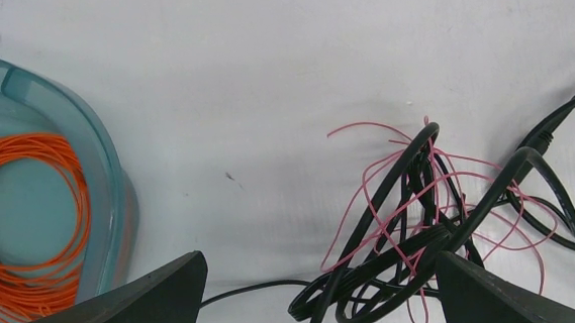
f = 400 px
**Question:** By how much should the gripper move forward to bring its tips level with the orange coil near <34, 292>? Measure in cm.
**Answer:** About 5.1 cm.

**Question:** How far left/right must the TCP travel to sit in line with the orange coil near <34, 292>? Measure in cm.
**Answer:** For the orange coil near <34, 292>: 20.2 cm to the left.

